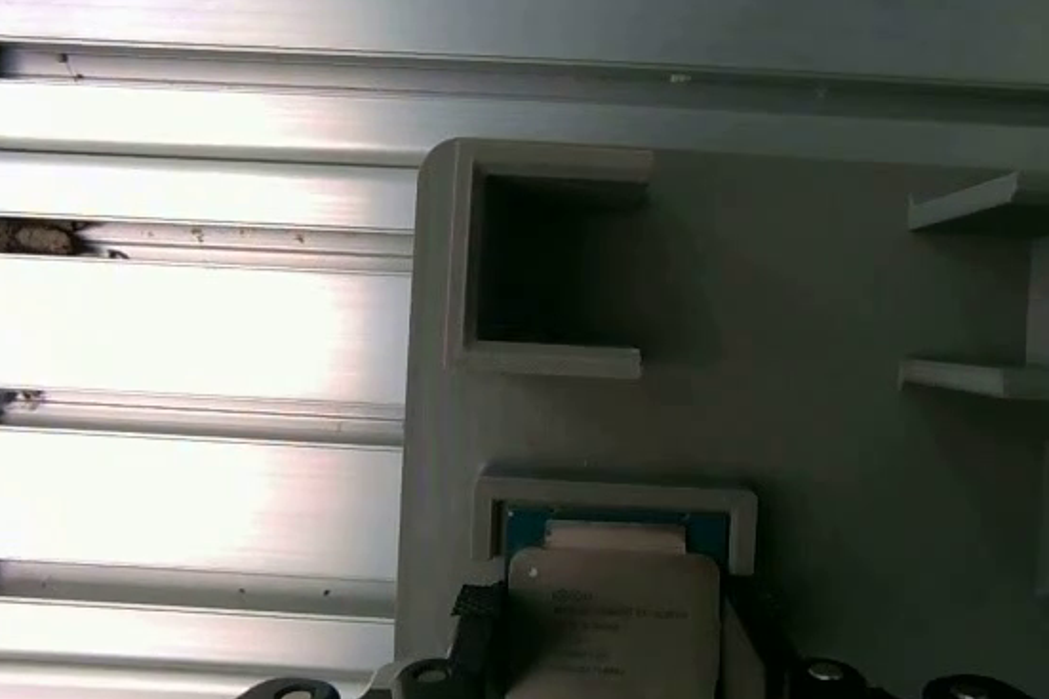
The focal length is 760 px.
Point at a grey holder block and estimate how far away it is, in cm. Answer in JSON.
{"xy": [524, 313], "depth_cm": 16.3}
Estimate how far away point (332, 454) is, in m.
0.171
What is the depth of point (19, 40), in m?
0.170
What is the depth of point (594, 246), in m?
0.163
